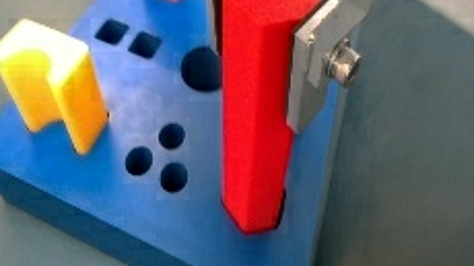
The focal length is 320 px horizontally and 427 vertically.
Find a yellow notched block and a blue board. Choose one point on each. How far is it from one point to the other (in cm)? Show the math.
Yellow notched block: at (50, 75), depth ~ 18.1 cm
Blue board: at (149, 198), depth ~ 20.5 cm
Offset across the image ~ 7.5 cm
Depth offset = 20.5 - 18.1 = 2.4 cm
Total distance = sqrt(offset across the image**2 + depth offset**2) = sqrt(7.5**2 + 2.4**2) = 7.9 cm
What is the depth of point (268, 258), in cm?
19.2
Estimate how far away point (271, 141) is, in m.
0.155
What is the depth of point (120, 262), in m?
0.234
